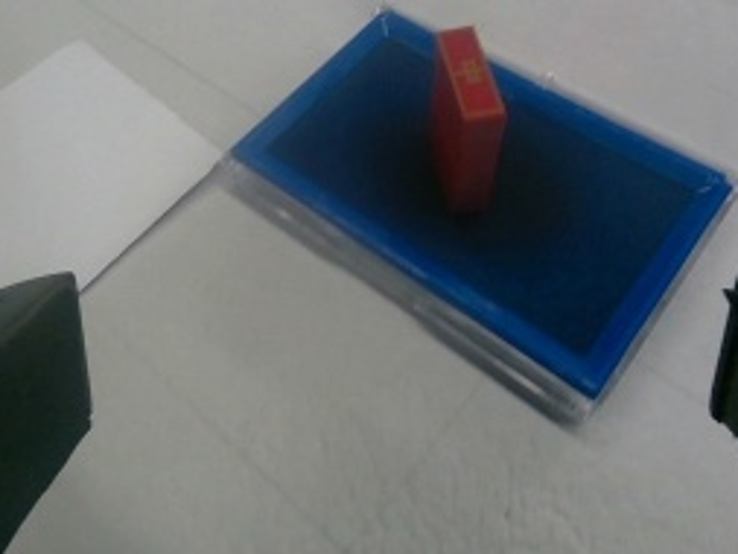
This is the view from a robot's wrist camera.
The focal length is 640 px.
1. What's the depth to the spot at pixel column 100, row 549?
Depth: 16.7 cm.
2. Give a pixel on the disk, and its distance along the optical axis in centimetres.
I don't see the disk anywhere in the frame.
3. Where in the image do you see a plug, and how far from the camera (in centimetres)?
I can't spot any plug.
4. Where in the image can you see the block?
column 468, row 121
